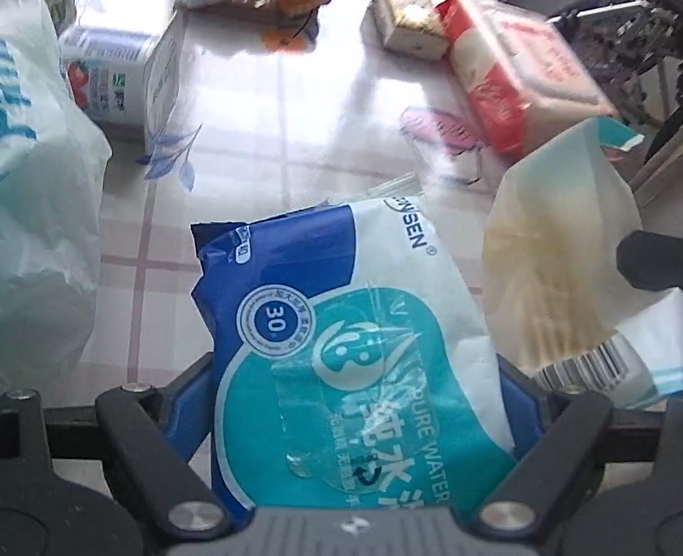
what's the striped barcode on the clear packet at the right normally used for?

scanning to identify the product

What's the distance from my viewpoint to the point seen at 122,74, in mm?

233

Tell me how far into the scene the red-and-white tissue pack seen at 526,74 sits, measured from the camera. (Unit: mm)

362

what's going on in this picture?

a black gripper is around a blue, teal and white soft pack on a checked surface, with a plastic bag, a clear packet and other packages around it.

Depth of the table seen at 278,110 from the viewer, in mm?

323

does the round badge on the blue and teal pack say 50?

no, it says 30

